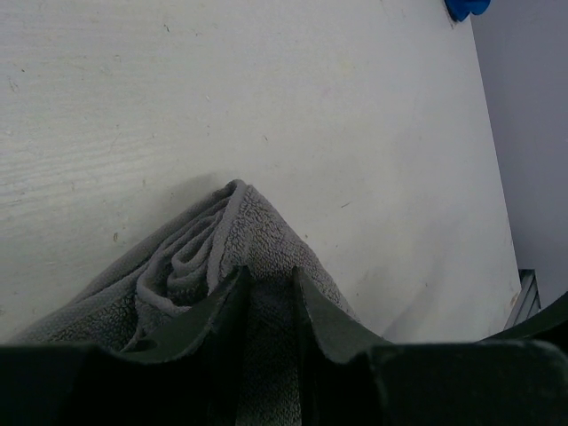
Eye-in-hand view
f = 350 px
The grey towel near (232, 230) lies to the gripper's left.
Measured along the approach axis, the fingertips are short of the grey towel near (232, 230) by one centimetre.
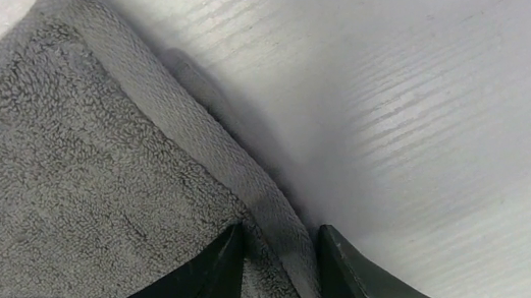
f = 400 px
The grey towel near (95, 177) lies to the gripper's left.
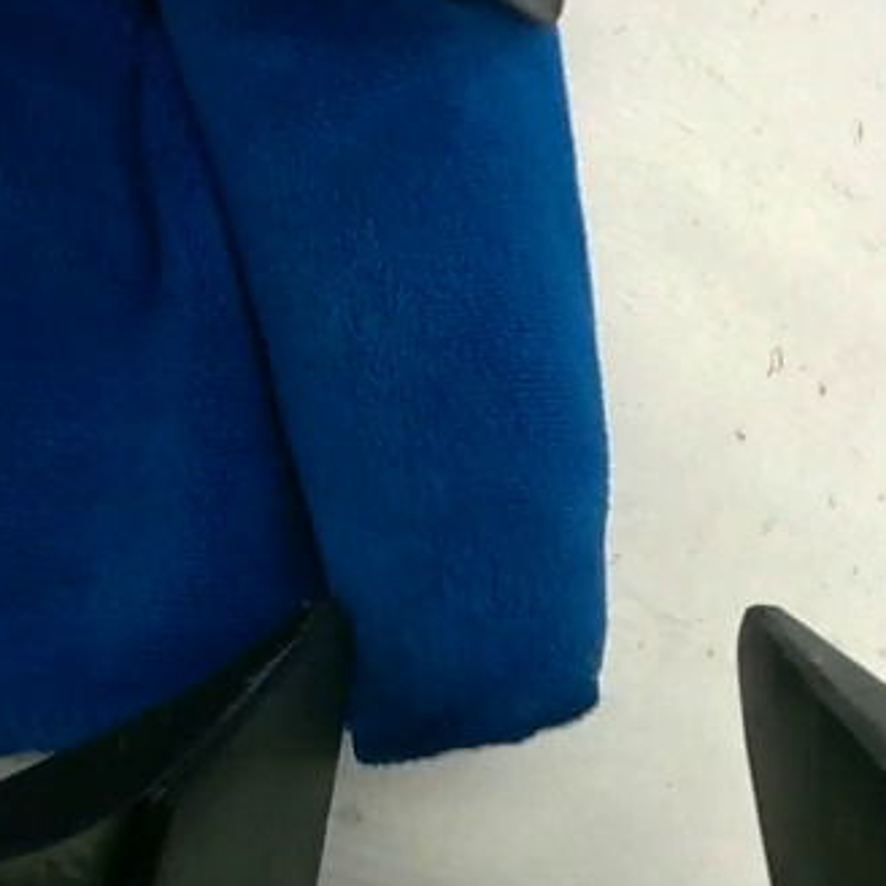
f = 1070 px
The blue cloth near (131, 274) lies to the gripper's left.
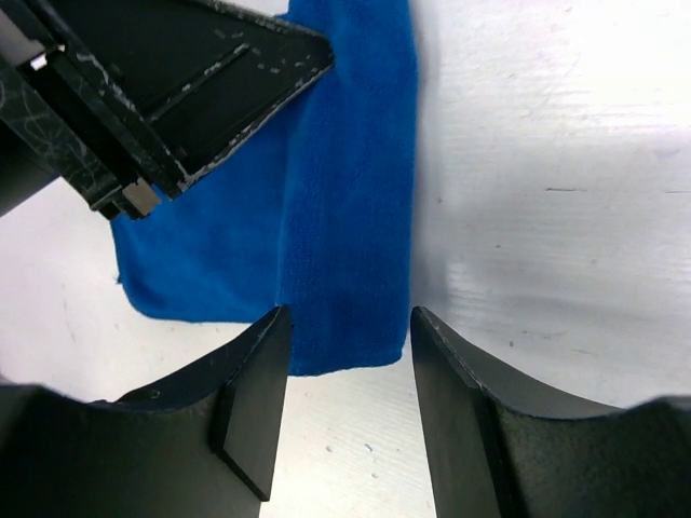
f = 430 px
The blue cloth near (298, 223) lies to the gripper's left.
